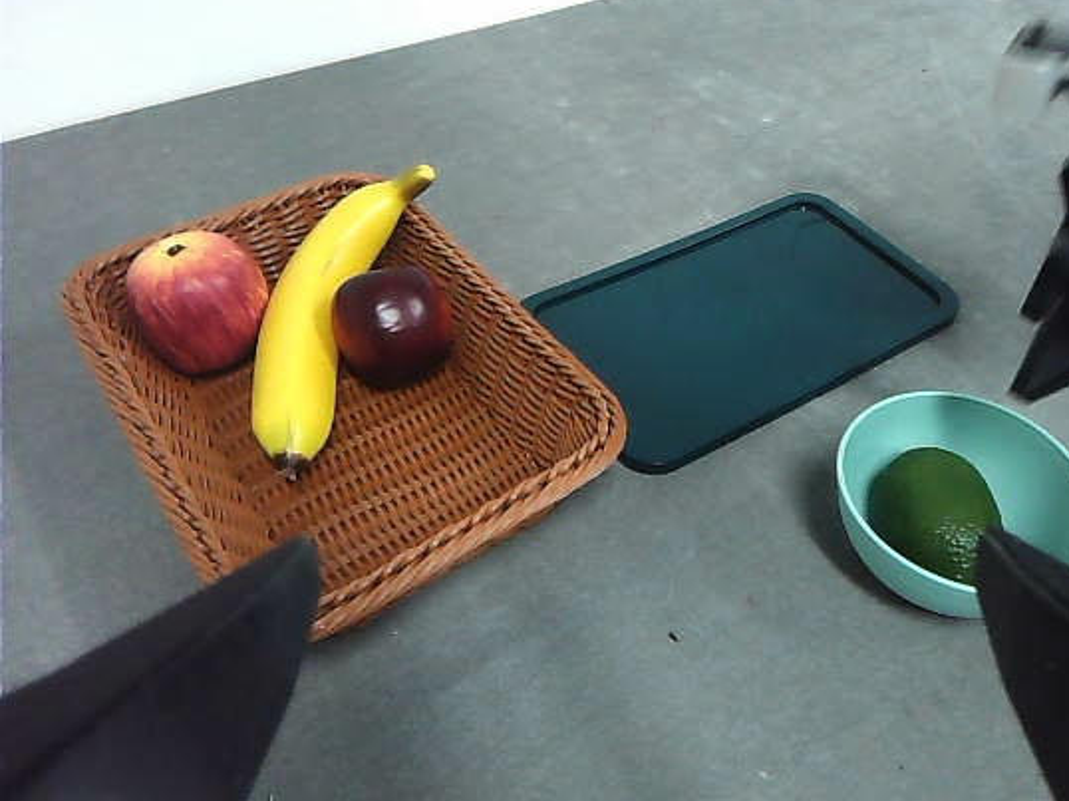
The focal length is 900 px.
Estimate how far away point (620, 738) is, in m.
0.391
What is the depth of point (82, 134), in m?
0.711
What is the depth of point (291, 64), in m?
0.798
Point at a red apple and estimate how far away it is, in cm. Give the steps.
Position in the image: (195, 289)
Edge pixels: (175, 235), (227, 366)
Size in pixels = √((227 − 175)² + (366 − 235)²) = 141 px
Actual size ≈ 7.6 cm
Distance from the camera = focal length × actual size ÷ size in pixels = 900 × 7.6 ÷ 141 = 48.5 cm
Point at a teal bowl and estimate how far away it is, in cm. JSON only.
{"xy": [1040, 487], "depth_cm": 44.9}
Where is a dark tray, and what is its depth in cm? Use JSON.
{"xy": [722, 328], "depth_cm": 57.7}
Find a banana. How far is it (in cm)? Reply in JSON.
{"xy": [293, 380], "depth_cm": 46.9}
